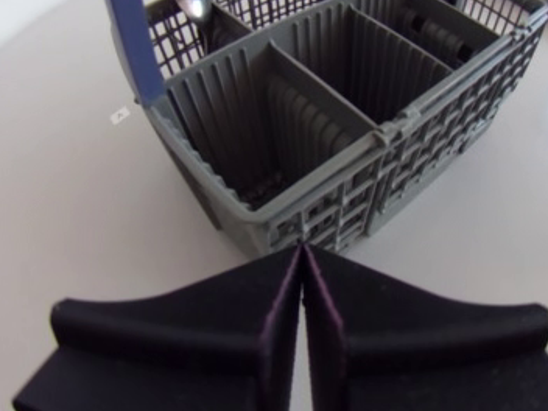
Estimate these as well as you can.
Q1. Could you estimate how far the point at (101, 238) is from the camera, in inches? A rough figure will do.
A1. 9 inches

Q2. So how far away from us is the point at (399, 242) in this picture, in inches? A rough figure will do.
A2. 8 inches

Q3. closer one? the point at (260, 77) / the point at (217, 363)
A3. The point at (217, 363)

